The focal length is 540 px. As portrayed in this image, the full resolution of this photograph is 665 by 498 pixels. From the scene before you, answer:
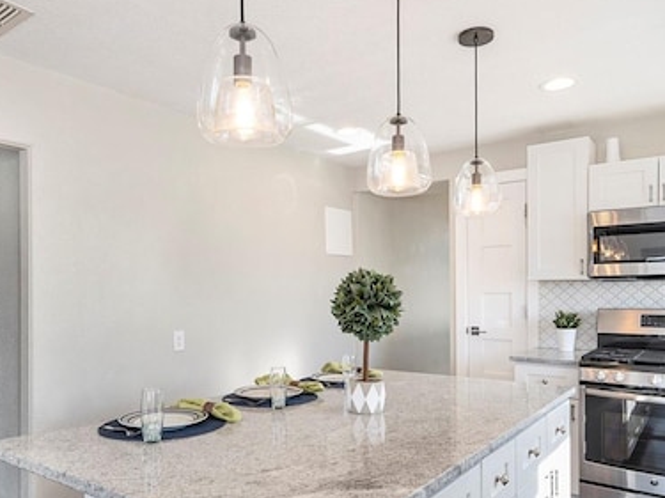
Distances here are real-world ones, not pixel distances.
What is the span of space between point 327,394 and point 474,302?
227 centimetres

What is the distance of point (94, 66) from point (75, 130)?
359 mm

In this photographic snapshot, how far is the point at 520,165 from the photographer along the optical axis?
4099 millimetres

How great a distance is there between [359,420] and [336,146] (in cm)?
288

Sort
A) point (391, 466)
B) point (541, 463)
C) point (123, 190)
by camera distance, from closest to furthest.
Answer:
point (391, 466)
point (541, 463)
point (123, 190)

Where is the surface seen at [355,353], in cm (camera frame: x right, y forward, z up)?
(21, 490, -97)

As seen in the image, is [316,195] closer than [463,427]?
No

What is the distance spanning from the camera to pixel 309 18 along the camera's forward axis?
2.34 meters

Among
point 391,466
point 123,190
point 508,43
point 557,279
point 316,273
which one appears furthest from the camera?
point 316,273

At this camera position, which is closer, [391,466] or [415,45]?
[391,466]

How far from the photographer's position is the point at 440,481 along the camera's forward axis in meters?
1.20

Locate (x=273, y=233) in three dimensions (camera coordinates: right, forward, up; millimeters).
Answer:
(-441, 4087, 109)

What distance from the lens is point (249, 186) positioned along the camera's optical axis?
3902 mm

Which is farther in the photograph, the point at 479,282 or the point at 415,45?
the point at 479,282

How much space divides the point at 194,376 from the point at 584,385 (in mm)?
2383

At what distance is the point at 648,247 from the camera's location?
10.8ft

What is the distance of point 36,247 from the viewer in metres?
2.68

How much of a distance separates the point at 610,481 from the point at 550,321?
3.86ft

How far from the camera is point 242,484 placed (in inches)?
45.6

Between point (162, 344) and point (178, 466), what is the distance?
81.1 inches

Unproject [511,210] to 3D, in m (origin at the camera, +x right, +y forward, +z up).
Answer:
(1.31, 4.01, 0.27)

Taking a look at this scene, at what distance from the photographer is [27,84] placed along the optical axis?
108 inches

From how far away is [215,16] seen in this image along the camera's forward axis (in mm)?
2328
